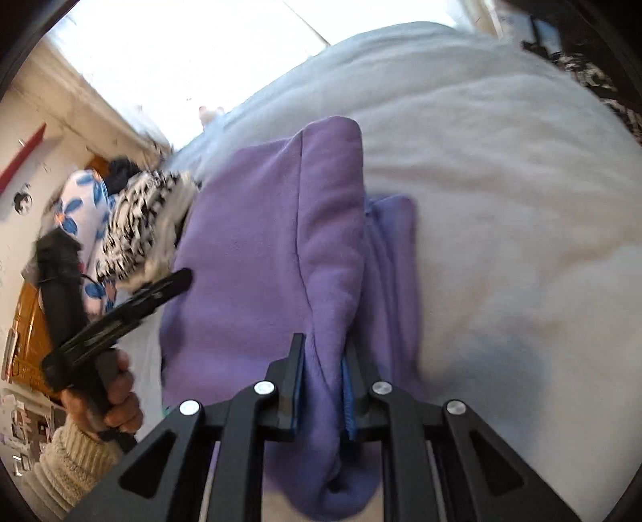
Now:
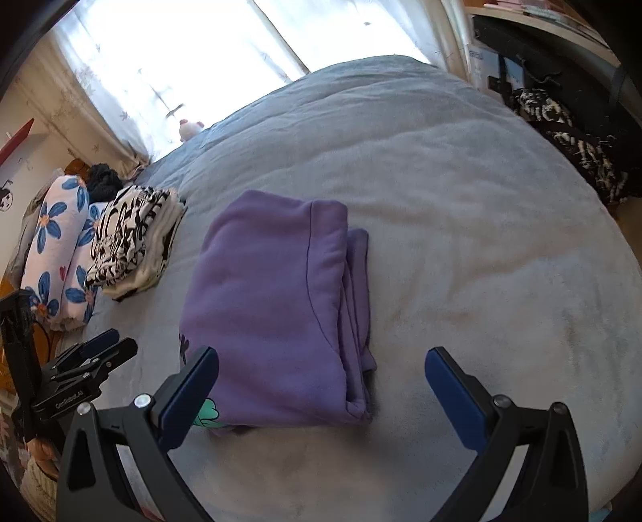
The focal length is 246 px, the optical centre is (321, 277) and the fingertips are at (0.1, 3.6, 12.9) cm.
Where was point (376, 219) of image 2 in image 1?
[426, 185]
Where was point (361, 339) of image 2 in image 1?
[405, 357]
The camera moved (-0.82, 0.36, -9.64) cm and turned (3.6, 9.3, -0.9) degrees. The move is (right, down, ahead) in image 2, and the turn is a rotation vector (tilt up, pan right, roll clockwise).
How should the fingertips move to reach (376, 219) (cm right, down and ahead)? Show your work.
Match in image 1: (426, 185)
Lens distortion: too large to triangulate
Depth ≈ 34.2 cm
Right of the camera ≈ 7.9 cm
Down from the camera ≈ -8.2 cm
From the fingertips = (right, down, depth) - fingertips = (7.9, -8.2, 34.2) - (0.1, 3.6, 12.9) = (7.8, -11.8, 21.3) cm
Would the fingertips close on that exact spot? no
